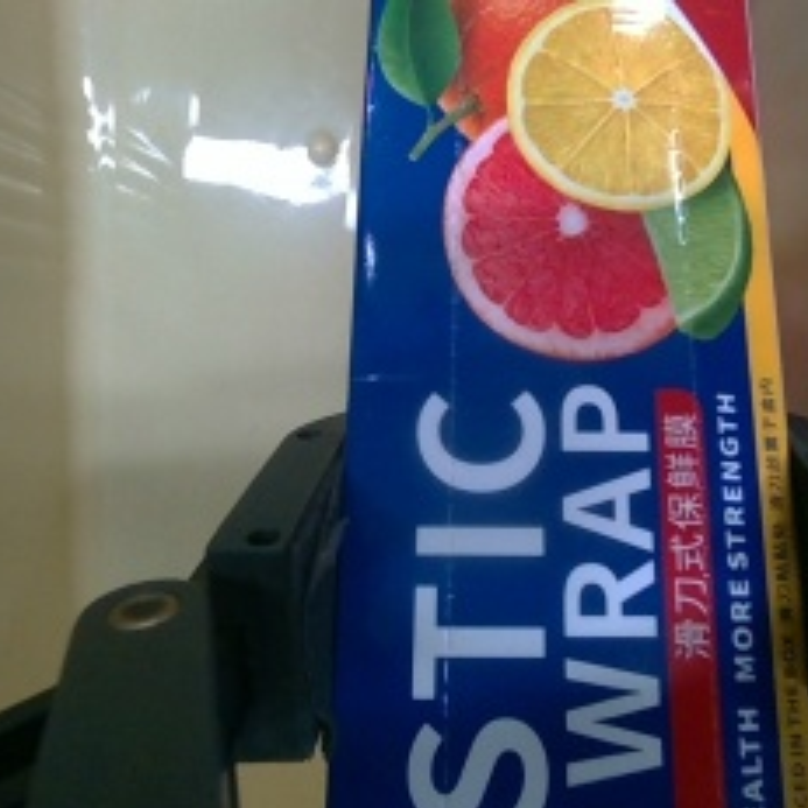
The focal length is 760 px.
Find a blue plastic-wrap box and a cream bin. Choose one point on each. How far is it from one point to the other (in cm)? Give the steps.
Blue plastic-wrap box: at (550, 526), depth: about 8.3 cm
Cream bin: at (183, 264), depth: about 22.0 cm
Gap across the image: about 11.1 cm
Depth gap = 22.0 - 8.3 = 13.7 cm
Distance = sqrt(gap across the image^2 + depth gap^2) = sqrt(11.1^2 + 13.7^2) = 17.6 cm
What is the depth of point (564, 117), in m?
0.091
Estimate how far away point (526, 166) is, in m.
0.090
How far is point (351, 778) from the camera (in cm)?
7.7
